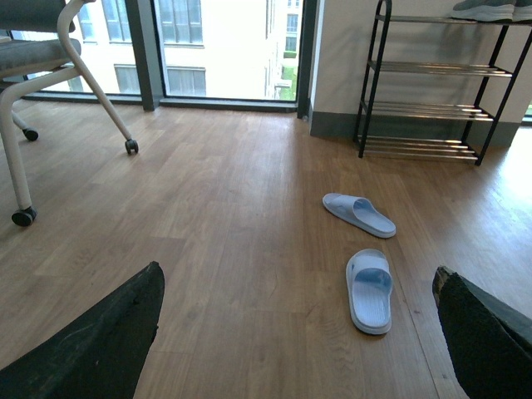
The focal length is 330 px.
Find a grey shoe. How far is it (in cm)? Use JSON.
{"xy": [490, 14], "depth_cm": 101.9}
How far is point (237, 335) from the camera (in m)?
0.65
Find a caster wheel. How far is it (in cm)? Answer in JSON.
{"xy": [22, 218], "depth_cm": 91.7}
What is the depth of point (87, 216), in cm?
97.4
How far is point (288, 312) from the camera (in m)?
0.70
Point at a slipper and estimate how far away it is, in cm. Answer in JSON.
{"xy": [357, 211], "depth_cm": 96.8}
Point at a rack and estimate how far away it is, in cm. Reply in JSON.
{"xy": [470, 112], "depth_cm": 136.1}
